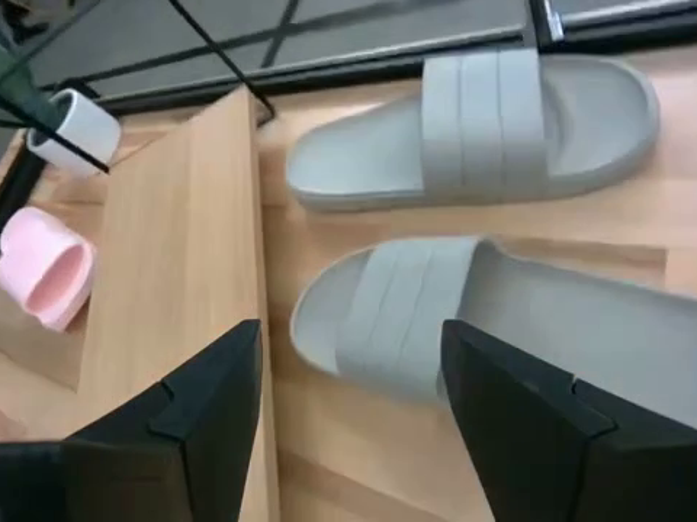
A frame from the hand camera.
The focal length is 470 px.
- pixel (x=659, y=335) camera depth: 10 in
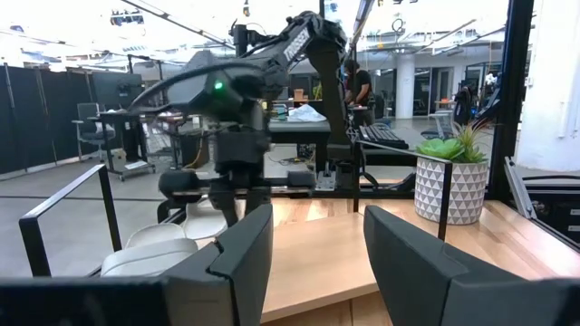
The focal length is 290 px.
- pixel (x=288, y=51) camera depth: 17 in
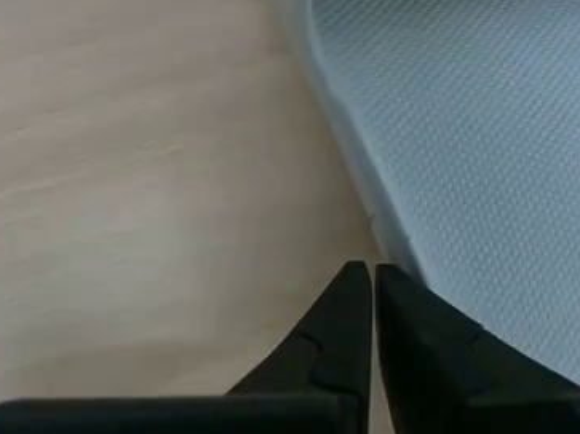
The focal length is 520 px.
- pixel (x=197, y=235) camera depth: 5 in
